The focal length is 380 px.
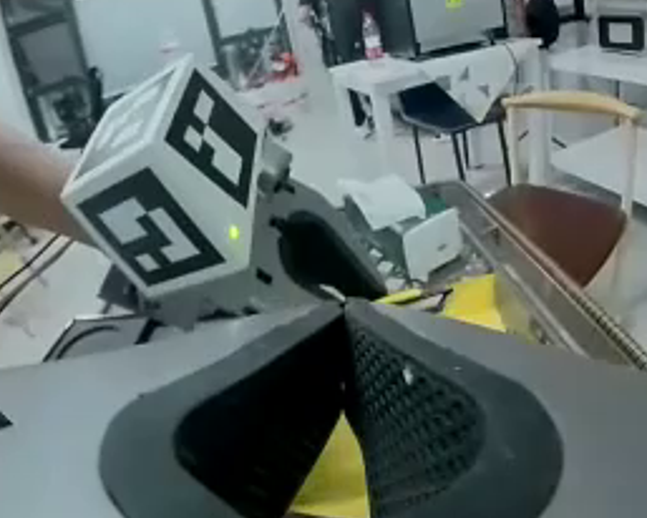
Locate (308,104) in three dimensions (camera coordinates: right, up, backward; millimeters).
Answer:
(-185, 1740, -4075)

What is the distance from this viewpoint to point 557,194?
37.31 inches

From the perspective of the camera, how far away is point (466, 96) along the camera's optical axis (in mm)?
1254

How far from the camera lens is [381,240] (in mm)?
517

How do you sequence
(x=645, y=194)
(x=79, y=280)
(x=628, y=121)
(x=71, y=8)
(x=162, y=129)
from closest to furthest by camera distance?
(x=162, y=129) → (x=628, y=121) → (x=645, y=194) → (x=79, y=280) → (x=71, y=8)

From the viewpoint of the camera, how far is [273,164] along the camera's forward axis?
0.198 meters

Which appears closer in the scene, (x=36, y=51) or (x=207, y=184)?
(x=207, y=184)

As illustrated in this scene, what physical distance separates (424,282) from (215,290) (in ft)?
1.193

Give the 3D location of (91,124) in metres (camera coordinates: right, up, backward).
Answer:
(-2.633, 1.333, -3.726)

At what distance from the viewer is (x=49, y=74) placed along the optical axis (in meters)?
3.736

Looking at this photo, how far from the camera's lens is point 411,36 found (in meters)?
1.189

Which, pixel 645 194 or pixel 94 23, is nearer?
pixel 645 194

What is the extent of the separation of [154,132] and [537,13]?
65.01 inches

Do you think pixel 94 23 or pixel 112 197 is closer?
pixel 112 197

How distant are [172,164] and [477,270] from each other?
0.447m

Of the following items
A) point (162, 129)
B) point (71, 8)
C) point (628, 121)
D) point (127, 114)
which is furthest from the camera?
point (71, 8)

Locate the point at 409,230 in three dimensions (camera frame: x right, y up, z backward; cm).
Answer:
(10.2, 3.2, -45.4)

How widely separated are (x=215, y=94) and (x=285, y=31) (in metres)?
4.575

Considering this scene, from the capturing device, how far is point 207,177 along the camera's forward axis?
0.149m

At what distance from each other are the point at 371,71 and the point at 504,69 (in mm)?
533

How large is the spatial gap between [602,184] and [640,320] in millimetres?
603

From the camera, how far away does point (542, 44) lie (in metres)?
1.250

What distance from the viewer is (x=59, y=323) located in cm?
175.5
